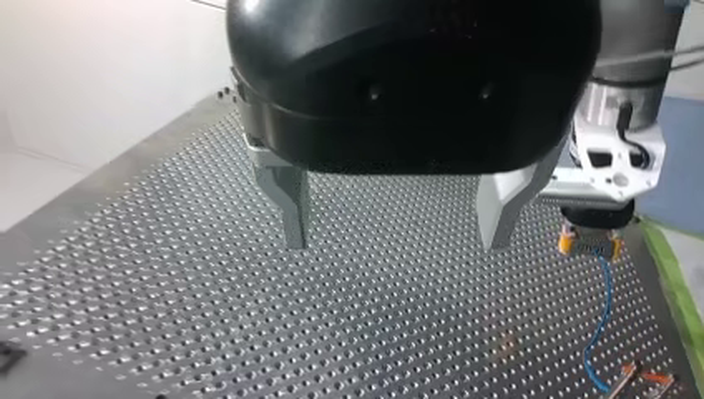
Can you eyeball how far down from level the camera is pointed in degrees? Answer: 31
